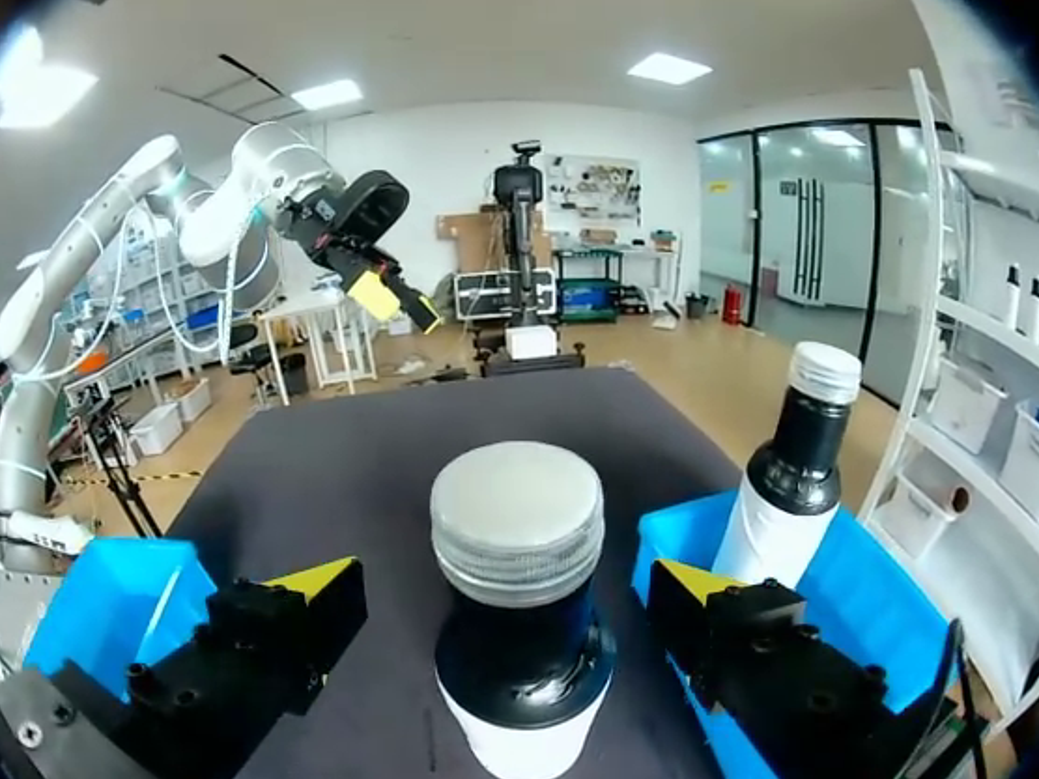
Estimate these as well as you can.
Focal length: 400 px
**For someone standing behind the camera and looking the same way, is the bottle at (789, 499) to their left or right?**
right

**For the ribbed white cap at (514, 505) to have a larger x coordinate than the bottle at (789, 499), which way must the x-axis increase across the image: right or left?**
left

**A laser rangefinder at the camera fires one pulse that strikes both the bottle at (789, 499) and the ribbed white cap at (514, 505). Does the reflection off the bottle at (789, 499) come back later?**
yes

